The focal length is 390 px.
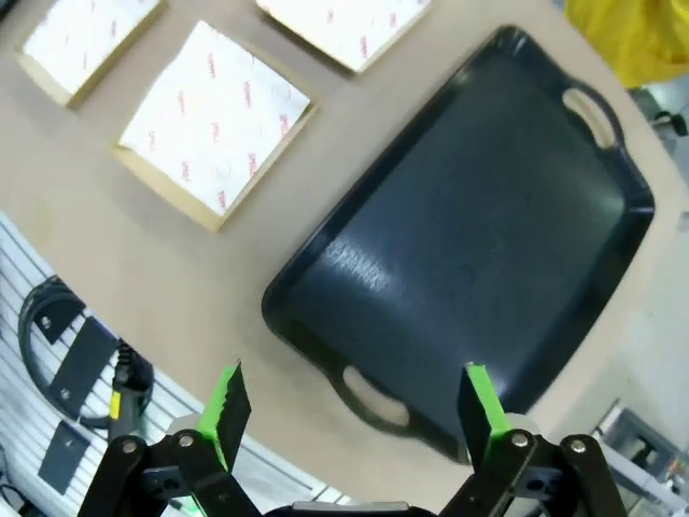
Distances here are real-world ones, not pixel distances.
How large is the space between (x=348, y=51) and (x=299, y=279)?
0.718ft

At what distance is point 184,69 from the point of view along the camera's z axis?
0.289m

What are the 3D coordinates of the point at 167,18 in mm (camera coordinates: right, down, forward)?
(-176, -246, 303)

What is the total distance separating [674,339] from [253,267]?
1982 millimetres

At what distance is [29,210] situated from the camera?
302 mm

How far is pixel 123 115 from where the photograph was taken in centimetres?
30.9

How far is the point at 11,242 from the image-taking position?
428mm

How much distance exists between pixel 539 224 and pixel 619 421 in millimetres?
1615

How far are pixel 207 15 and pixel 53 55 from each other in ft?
0.590

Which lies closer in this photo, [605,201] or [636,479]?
[605,201]

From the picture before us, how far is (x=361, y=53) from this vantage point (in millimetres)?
332

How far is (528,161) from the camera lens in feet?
1.176

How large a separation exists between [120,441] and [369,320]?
0.280m

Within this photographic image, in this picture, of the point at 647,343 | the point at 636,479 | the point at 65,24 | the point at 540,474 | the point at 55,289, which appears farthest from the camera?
the point at 647,343

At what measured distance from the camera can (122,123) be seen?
1.017ft

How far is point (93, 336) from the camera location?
17.83 inches

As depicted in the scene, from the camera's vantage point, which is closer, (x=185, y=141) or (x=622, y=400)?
(x=185, y=141)

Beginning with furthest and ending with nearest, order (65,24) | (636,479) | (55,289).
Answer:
(636,479) > (55,289) > (65,24)

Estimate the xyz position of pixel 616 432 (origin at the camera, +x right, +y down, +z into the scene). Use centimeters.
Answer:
(123.1, 75.2, 135.6)

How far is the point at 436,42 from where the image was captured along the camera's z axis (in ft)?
1.119

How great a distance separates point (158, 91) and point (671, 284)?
195.9 centimetres

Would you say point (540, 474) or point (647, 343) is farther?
point (647, 343)

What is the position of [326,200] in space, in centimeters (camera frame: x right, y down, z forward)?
(-1.6, -5.8, 34.2)
